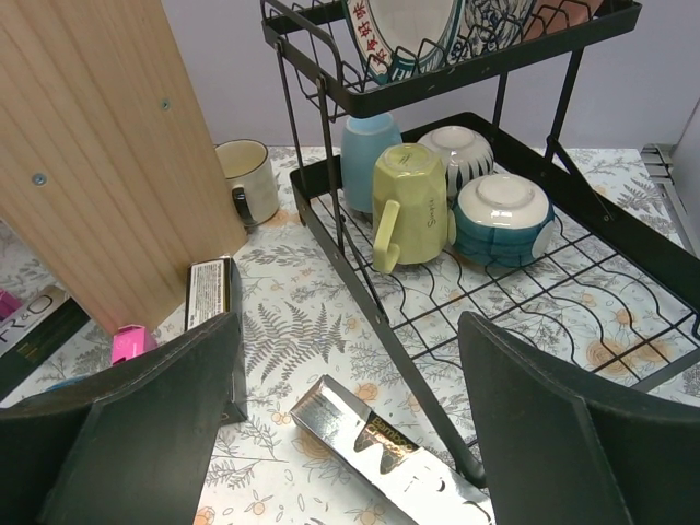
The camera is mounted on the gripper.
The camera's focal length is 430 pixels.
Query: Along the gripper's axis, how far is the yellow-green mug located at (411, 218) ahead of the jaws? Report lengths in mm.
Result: Approx. 231 millimeters
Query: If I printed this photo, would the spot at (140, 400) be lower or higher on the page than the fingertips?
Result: Lower
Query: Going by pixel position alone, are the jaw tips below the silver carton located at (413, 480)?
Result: No
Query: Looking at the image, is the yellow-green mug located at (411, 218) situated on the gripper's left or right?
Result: Right
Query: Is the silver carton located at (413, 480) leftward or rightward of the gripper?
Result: Right
